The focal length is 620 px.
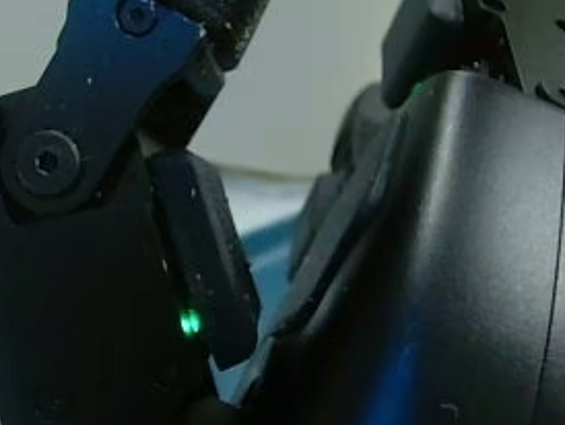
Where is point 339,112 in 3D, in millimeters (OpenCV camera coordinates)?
(23, -42, 261)

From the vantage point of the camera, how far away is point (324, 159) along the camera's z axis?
0.904ft

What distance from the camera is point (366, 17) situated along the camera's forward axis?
0.24 meters

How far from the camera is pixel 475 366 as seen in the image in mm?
61

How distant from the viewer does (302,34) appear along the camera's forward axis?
0.23 meters

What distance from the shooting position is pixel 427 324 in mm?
62

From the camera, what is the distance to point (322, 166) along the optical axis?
277 millimetres

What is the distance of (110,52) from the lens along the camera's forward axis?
0.07 metres

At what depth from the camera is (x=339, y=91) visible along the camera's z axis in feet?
0.83

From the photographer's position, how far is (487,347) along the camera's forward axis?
62mm

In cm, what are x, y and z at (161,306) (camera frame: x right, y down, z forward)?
(-1.4, 1.1, 7.1)
